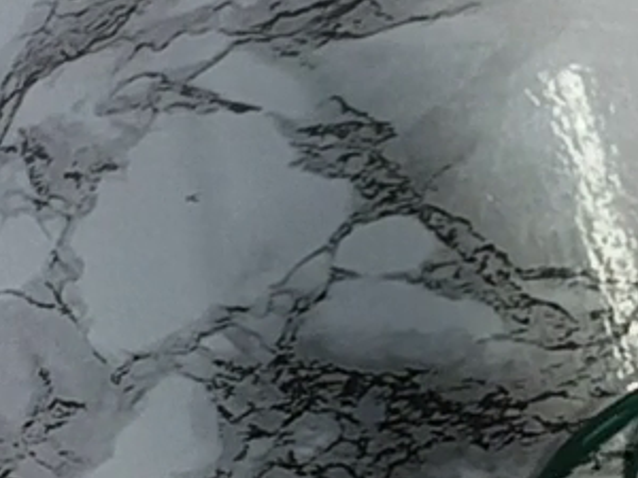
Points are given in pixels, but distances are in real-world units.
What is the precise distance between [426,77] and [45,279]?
0.278ft

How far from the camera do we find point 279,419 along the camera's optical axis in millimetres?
125

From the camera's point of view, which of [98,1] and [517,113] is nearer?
[517,113]

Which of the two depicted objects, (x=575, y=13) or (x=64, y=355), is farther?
(x=64, y=355)

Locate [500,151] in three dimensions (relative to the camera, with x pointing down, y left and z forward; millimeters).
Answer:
(-15, -31, 118)

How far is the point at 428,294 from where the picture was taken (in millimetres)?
120

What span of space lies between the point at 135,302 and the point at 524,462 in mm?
77

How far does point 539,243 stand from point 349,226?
0.106 ft

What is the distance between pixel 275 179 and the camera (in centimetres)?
12.8

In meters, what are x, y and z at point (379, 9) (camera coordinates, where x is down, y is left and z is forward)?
(-0.042, -0.010, 0.126)

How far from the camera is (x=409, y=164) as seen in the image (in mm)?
122

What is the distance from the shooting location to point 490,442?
115mm

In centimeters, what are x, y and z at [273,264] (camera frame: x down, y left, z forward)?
(0.4, 0.8, 12.7)

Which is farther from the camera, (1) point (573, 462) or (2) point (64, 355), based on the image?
(2) point (64, 355)

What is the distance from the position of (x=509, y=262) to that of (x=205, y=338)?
0.184 ft

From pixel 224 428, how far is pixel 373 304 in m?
0.036

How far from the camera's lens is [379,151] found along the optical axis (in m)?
0.124

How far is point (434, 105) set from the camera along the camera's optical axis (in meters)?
0.122

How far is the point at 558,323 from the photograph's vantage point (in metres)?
0.113

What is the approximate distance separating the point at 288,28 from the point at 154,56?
28mm

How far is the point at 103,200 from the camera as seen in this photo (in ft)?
0.453
